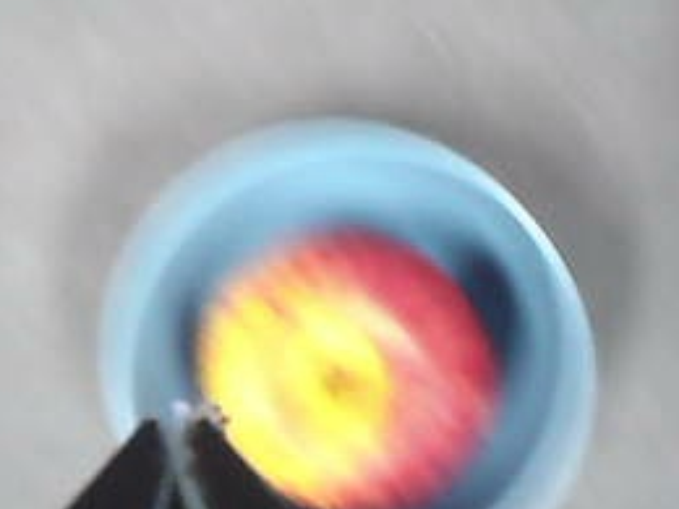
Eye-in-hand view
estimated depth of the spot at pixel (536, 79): 0.379m
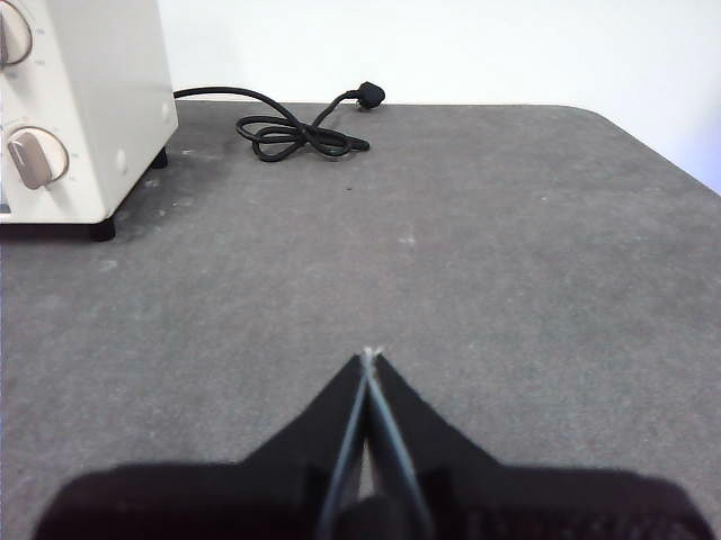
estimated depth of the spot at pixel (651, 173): 0.550m
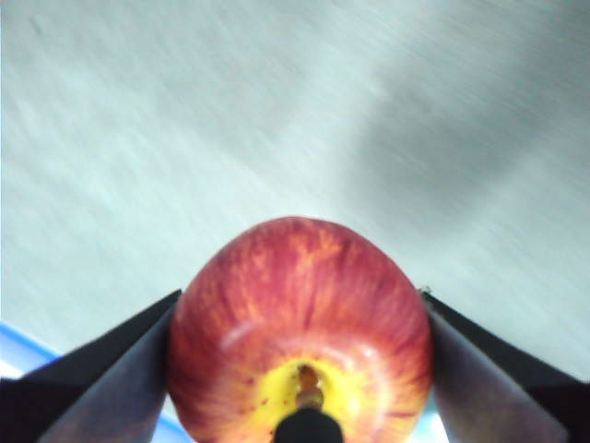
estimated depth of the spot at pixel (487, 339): 0.098m
